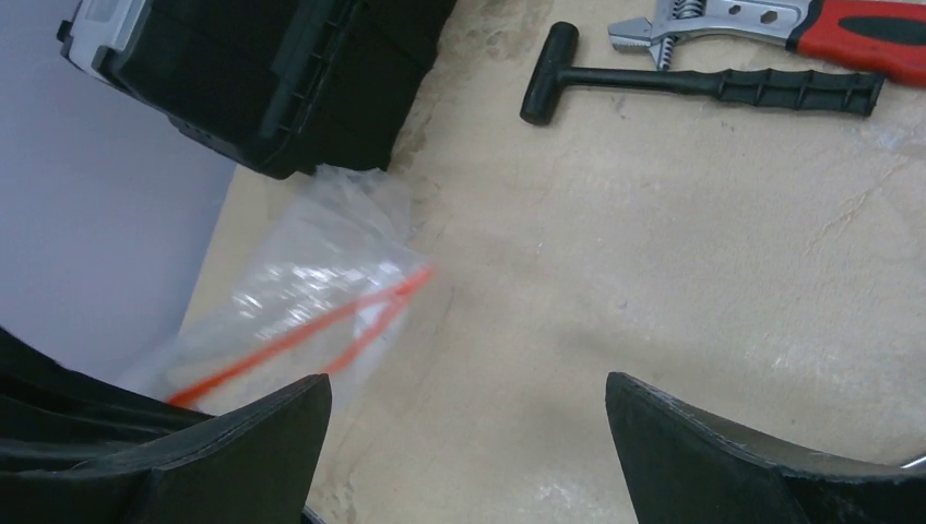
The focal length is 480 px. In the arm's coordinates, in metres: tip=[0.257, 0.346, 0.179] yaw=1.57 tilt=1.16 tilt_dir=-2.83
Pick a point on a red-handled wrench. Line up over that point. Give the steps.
Red-handled wrench: pixel (866, 35)
Spot straight below the gripper: (630, 402)
Error right in the image ~ 0.146 m
Error up in the image ~ 0.172 m
Image right, in the arm's axes = (cos(yaw), sin(yaw)) = (cos(1.57), sin(1.57)) = (0.001, 1.000)
Image up, in the arm's axes = (-sin(yaw), cos(yaw)) = (-1.000, 0.001)
Move = error right * image right + error up * image up = 0.146 * (0.001, 1.000) + 0.172 * (-1.000, 0.001) = (-0.172, 0.146) m
Goal = tip + move = (0.257, 0.346) + (-0.172, 0.146) = (0.085, 0.492) m
Distance to move = sqrt((-0.172)**2 + 0.146**2) = 0.226 m
Lined up already (within 0.02 m)? 0.226 >= 0.02, so no
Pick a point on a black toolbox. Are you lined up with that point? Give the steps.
Black toolbox: pixel (281, 79)
Spot straight below the gripper: (630, 402)
Error right in the image ~ -0.174 m
Error up in the image ~ 0.219 m
Image right, in the arm's axes = (cos(yaw), sin(yaw)) = (cos(1.57), sin(1.57)) = (0.001, 1.000)
Image up, in the arm's axes = (-sin(yaw), cos(yaw)) = (-1.000, 0.001)
Move = error right * image right + error up * image up = -0.174 * (0.001, 1.000) + 0.219 * (-1.000, 0.001) = (-0.219, -0.174) m
Goal = tip + move = (0.257, 0.346) + (-0.219, -0.174) = (0.038, 0.172) m
Distance to move = sqrt((-0.219)**2 + (-0.174)**2) = 0.280 m
Lined up (within 0.02 m)? 0.280 >= 0.02, so no
